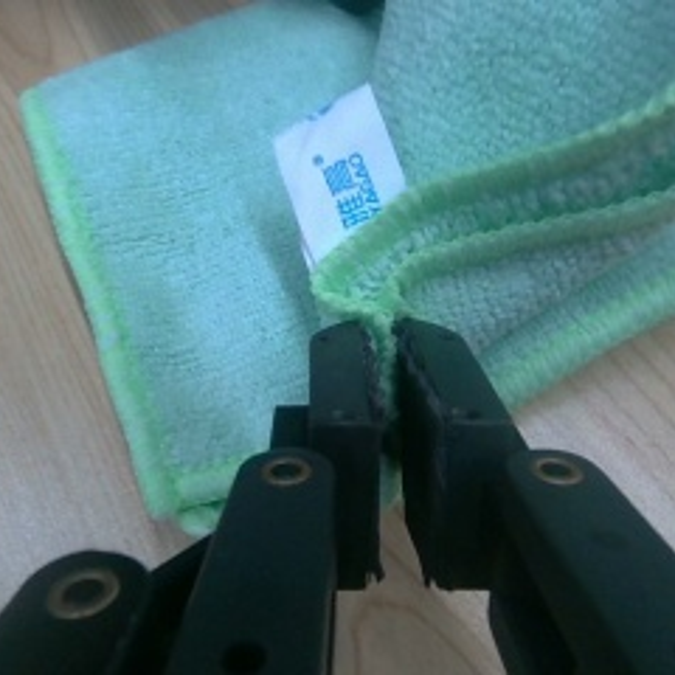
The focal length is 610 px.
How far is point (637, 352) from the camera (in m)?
0.124
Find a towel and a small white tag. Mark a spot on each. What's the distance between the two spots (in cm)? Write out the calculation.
Towel: at (580, 116), depth: about 9.6 cm
Small white tag: at (336, 153), depth: about 11.9 cm
Difference in the image plane: about 3.8 cm
Depth difference = 11.9 - 9.6 = 2.3 cm
Distance = sqrt(difference in the image plane^2 + depth difference^2) = sqrt(3.8^2 + 2.3^2) = 4.4 cm
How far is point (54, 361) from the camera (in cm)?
13.8
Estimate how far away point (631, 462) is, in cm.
11.5
